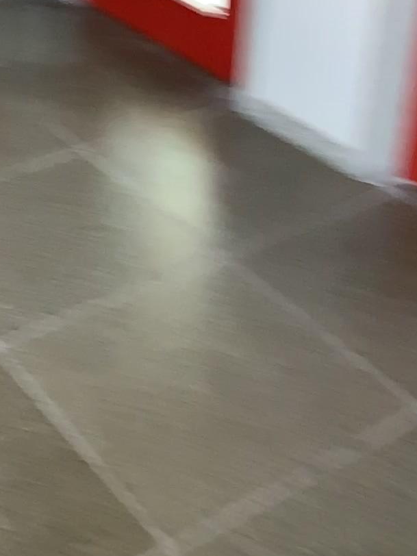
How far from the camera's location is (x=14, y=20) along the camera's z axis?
4.13 m

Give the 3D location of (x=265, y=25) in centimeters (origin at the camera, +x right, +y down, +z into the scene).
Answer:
(19, -80, 344)

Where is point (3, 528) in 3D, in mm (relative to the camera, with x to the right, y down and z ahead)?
(-383, 462, 2090)

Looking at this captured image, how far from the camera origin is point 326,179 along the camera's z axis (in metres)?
3.24

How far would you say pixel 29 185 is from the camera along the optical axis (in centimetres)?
311

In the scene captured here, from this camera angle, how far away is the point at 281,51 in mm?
3418

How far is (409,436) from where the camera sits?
237cm

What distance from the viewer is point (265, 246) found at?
115 inches

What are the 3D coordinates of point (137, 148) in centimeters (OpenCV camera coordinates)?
(-22, -39, 332)

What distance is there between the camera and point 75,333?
2.57 meters

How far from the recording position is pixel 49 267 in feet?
9.15

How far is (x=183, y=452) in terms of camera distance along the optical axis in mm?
2280
